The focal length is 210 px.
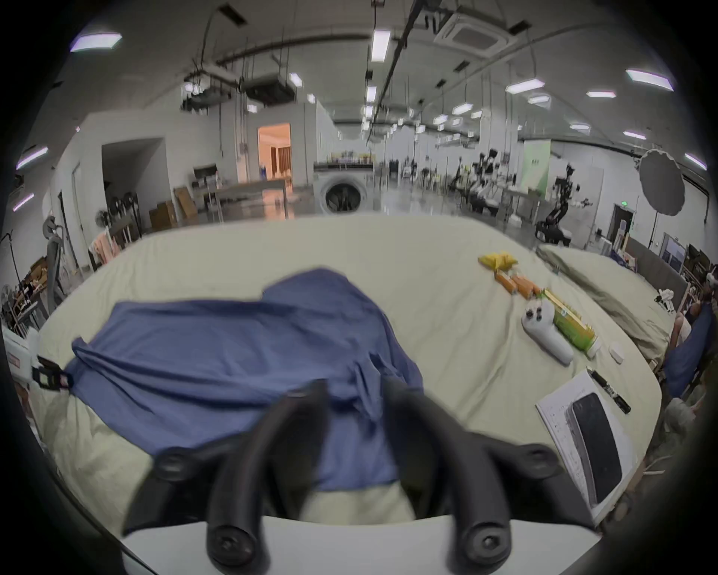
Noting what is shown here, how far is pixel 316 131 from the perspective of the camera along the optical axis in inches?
210.81

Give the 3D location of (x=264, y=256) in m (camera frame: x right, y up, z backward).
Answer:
(-0.258, 0.085, -0.538)

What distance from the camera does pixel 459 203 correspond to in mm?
5108

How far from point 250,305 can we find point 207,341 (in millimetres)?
95

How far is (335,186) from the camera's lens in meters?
1.95

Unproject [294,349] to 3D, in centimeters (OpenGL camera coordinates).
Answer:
(-8.8, -8.4, -27.4)

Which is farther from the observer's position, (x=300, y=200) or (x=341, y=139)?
(x=341, y=139)

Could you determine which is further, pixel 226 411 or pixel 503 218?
pixel 503 218

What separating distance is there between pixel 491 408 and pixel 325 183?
2103mm

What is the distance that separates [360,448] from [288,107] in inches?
303.48

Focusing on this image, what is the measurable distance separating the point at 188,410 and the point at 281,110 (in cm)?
767.3

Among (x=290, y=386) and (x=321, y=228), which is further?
(x=321, y=228)

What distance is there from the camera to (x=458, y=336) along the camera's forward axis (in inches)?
11.98

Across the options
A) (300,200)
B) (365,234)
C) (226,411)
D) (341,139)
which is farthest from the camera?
(341,139)

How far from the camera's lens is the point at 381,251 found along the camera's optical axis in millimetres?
570

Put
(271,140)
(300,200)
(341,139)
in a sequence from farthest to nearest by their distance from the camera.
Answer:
1. (341,139)
2. (271,140)
3. (300,200)

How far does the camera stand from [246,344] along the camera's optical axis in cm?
27.4

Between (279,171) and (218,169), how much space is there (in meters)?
2.04

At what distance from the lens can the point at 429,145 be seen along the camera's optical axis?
6.27m

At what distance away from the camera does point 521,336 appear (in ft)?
0.95

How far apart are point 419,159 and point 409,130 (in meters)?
1.15

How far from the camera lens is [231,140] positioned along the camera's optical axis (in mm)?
4640

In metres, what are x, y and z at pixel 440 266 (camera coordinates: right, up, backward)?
(0.200, 0.053, -0.499)
